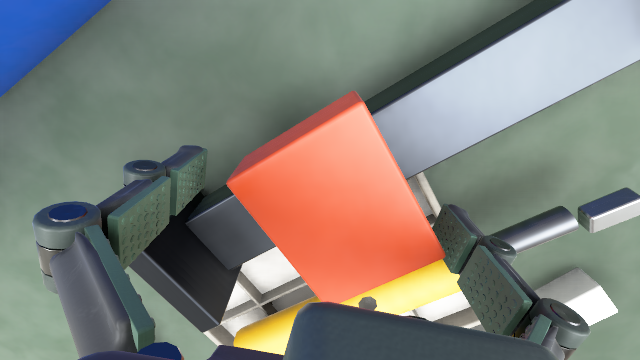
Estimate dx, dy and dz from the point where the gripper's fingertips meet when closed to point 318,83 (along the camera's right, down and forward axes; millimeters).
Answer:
(-4, -75, 29)

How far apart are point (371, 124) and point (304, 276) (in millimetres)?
85

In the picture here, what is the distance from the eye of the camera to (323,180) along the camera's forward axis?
12.9 cm

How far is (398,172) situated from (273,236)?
0.216 feet

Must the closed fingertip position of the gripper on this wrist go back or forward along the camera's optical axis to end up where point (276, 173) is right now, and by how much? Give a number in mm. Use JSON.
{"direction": "back", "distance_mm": 45}

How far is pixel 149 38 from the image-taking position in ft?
0.625

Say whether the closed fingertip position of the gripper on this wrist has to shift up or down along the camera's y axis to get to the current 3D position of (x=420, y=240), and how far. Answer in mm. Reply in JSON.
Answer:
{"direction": "down", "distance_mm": 20}

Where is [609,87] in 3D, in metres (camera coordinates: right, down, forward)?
(0.198, -0.063, 0.200)

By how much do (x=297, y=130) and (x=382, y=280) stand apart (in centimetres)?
8.8

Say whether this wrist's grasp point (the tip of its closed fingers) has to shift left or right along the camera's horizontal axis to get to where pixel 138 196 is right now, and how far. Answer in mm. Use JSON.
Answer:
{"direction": "left", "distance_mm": 69}

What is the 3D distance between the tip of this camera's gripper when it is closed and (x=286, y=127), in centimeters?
6.8

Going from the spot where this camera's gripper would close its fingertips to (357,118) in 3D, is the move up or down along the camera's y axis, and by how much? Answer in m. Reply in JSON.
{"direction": "up", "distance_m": 0.033}

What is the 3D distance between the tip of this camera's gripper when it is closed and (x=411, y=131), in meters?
0.064

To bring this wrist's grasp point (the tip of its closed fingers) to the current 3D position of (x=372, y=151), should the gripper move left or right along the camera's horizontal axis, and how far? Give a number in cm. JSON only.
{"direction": "right", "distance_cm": 1.9}

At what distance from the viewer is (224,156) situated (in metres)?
0.223

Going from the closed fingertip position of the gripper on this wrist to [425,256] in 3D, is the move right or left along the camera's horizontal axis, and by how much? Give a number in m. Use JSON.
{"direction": "right", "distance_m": 0.049}

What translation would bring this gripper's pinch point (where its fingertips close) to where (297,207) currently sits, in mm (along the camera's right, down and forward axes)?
(-13, 4, -38)

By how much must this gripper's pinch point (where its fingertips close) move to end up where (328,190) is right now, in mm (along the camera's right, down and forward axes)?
(1, -4, -41)

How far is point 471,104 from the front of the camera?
16.6cm

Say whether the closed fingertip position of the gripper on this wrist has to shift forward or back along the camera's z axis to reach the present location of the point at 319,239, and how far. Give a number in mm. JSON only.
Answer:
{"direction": "back", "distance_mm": 31}
